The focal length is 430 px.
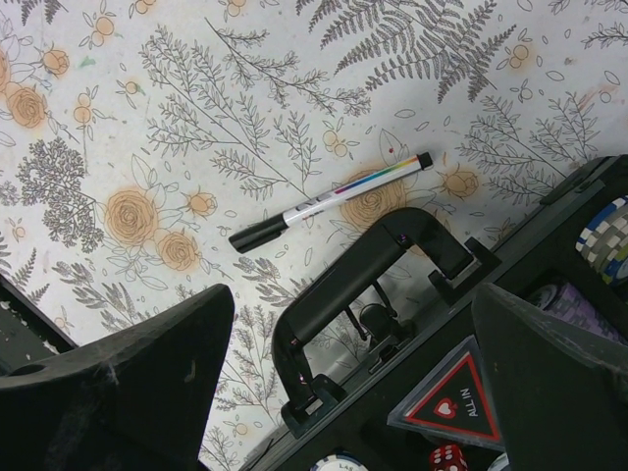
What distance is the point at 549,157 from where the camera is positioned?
0.802ft

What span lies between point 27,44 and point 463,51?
0.963ft

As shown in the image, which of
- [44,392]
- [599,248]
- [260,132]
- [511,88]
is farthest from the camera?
[260,132]

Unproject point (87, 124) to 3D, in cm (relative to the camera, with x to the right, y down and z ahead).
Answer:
(-15.6, -7.7, 31.0)

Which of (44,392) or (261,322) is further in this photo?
(261,322)

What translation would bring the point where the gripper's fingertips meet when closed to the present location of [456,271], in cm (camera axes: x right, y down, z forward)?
(6.4, -0.1, 7.5)

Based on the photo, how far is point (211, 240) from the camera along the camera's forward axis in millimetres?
301

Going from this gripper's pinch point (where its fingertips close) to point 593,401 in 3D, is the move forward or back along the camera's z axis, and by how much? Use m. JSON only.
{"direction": "back", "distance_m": 0.078}

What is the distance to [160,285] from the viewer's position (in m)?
0.315

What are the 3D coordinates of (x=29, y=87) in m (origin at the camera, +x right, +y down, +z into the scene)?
(-0.198, -0.103, 0.316)

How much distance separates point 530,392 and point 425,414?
0.151 meters

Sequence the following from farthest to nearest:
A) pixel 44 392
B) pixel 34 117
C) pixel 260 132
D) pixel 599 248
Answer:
1. pixel 34 117
2. pixel 260 132
3. pixel 599 248
4. pixel 44 392

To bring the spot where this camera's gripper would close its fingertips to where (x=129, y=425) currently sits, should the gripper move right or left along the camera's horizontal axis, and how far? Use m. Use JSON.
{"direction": "left", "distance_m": 0.050}

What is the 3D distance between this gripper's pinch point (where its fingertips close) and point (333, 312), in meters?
0.117

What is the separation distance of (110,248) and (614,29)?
0.355m

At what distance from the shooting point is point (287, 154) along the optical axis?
281 mm

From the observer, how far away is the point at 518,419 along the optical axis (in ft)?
0.341

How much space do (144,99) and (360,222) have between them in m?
0.168

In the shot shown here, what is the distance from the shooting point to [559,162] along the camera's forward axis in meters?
0.244

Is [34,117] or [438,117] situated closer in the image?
[438,117]

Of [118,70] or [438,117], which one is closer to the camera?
[438,117]

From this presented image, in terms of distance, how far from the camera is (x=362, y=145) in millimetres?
269

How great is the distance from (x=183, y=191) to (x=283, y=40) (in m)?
0.120

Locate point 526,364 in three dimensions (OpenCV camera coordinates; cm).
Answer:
(5.2, 3.2, 9.9)

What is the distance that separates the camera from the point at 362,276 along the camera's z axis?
254 millimetres

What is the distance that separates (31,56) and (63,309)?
0.182 meters

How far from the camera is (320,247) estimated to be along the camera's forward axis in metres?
0.284
